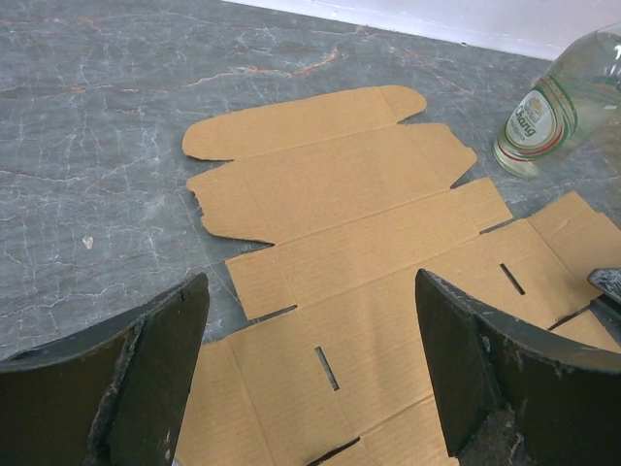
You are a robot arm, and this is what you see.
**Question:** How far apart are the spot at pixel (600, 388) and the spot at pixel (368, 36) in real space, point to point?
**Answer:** 48.3 centimetres

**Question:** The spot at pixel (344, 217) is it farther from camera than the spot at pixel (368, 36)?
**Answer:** No

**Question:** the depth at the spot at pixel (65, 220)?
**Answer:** 26.9 centimetres

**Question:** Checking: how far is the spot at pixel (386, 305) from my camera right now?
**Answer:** 28.3 centimetres

